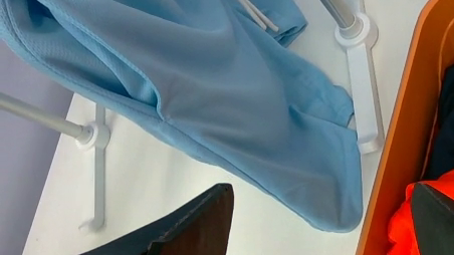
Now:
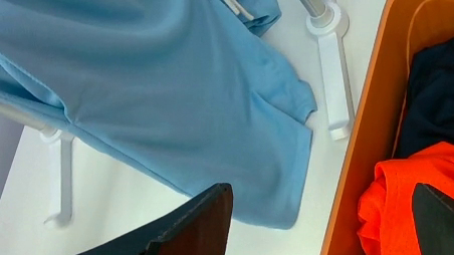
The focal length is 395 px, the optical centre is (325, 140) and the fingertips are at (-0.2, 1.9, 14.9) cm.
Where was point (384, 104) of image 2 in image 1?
[415, 121]
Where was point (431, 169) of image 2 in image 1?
out of view
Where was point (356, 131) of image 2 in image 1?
[387, 147]
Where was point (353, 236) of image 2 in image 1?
out of view
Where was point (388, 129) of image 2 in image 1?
[419, 146]
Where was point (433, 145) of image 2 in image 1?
out of view
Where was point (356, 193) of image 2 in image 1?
[386, 212]
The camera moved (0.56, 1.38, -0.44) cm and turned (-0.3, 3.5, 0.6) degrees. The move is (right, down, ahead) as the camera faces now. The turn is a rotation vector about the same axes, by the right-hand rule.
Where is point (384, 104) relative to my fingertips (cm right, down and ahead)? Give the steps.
Same point in image 1: (415, 121)
Lens distortion: small
Without the rotation = (415, 121) rotated by (0.3, -3.5, -0.6) degrees = (390, 118)
Disparity in y = 118 - 104 = 14 px
Pixels from centre = 118 - 140 = -22 px
Depth = (focal length × move down - pixels from centre × move ahead) / disparity = (395 × 1.38 - (-22) × (-0.44)) / 14 = (545.1 - 9.68) / 14 = 535.42 / 14 = 38.2 cm
Right of the camera = (x - centre x) × depth / focal length = (384 - 325) × 38.2 / 395 = 5.7 cm
Down from the camera = (y - centre y) × depth / focal length = (104 - 140) × 38.2 / 395 = -3.5 cm
From the fingertips = (right, down, depth) - fingertips = (5.7, -3.5, 38.2) - (-0.2, 1.9, 14.9) = (5.9, -5.4, 23.3) cm
Between the fingers? no
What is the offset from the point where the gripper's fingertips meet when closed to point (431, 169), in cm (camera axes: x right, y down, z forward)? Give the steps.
Same point in image 1: out of view, so can't triangulate
Estimated depth ≈ 31.1 cm
Right of the camera = (x - centre x) × depth / focal length = (431 - 325) × 31.1 / 395 = 8.3 cm
Down from the camera = (y - centre y) × depth / focal length = (169 - 140) × 31.1 / 395 = 2.3 cm
From the fingertips = (right, down, depth) - fingertips = (8.3, 2.3, 31.1) - (-0.2, 1.9, 14.9) = (8.5, 0.4, 16.2) cm
Between the fingers? no
